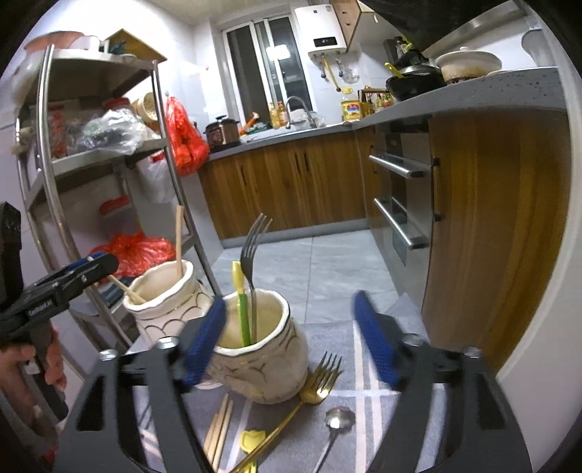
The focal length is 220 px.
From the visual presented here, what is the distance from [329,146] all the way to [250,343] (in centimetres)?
145.4

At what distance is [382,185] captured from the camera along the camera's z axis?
98.0 centimetres

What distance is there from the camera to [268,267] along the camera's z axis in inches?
57.33

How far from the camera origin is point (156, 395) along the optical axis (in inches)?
1.71

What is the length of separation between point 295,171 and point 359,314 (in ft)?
4.943

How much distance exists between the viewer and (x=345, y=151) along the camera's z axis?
4.632ft

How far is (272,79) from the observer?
1.792 meters

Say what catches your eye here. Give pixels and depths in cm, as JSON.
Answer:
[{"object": "dark fork", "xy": [247, 262], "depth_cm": 20.3}, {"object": "yellow-green utensil", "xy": [242, 302], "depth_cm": 19.9}, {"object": "metal rack", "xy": [109, 153], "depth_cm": 45.8}, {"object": "gold fork", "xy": [309, 389], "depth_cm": 18.9}, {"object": "steel spoon", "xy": [337, 422], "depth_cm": 14.6}]

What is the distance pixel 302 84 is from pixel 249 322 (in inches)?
88.84

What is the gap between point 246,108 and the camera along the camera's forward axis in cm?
194.9

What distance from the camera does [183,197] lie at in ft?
2.806

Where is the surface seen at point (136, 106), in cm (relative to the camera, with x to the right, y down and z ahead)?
(-90.8, -78.3, 89.4)

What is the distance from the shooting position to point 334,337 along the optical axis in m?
0.246

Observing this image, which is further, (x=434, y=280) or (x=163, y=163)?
(x=163, y=163)

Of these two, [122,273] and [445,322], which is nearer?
[445,322]

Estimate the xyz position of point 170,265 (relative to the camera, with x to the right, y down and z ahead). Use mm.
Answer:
(-132, 27, 217)

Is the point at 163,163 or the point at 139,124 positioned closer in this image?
the point at 139,124

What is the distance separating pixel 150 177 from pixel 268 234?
3.390 feet
